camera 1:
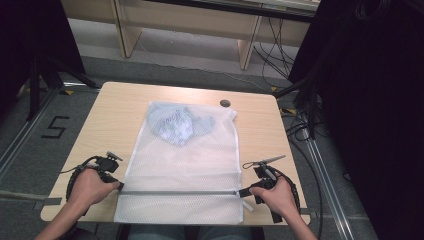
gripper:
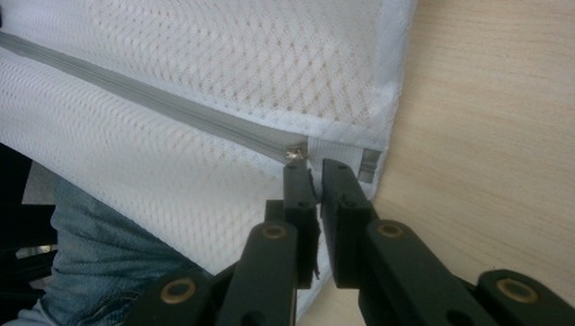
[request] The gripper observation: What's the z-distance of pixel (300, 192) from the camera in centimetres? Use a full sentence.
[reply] The depth of pixel (300, 192) is 8.7 cm.
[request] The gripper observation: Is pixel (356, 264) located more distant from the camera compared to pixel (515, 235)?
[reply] No.
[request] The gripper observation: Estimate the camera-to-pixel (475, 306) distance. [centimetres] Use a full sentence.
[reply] Relative to the camera, pixel (475, 306) sits at a depth of 4.9 cm.
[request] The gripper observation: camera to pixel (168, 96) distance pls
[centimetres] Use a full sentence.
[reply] The camera is separated from pixel (168, 96) by 20.2 cm.
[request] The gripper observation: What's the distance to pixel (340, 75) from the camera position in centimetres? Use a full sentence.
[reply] The z-distance from the camera to pixel (340, 75) is 13.9 cm.
